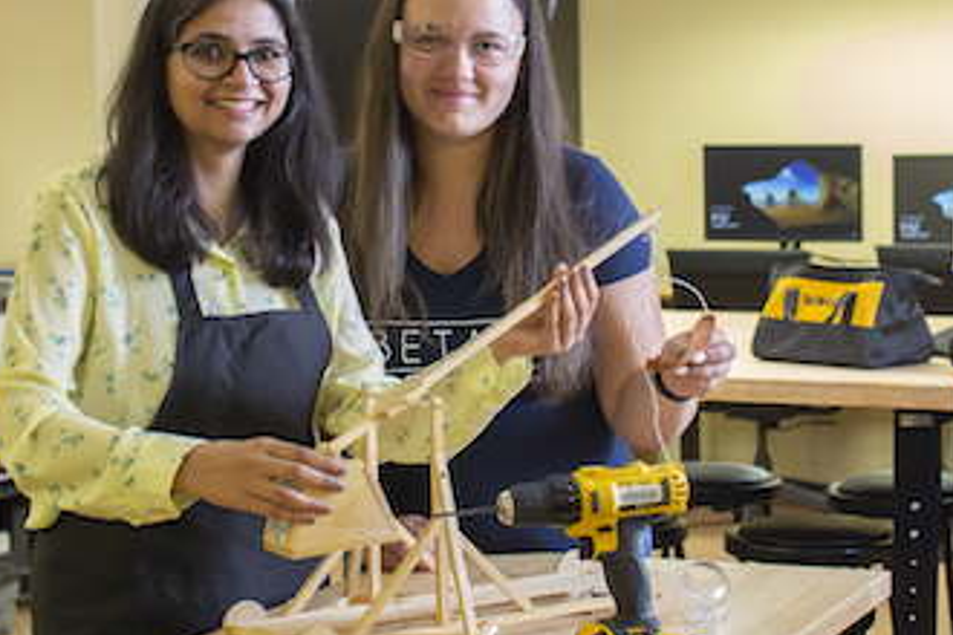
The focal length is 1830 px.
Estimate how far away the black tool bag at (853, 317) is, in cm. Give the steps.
Endpoints: (755, 331), (933, 337)
True size ≈ 35.3 cm
Apparent size = √((933 − 755)² + (337 − 331)²) = 178 px
Distance from the camera = focal length × true size ÷ apparent size = 1830 × 35.3 ÷ 178 = 362.9 cm
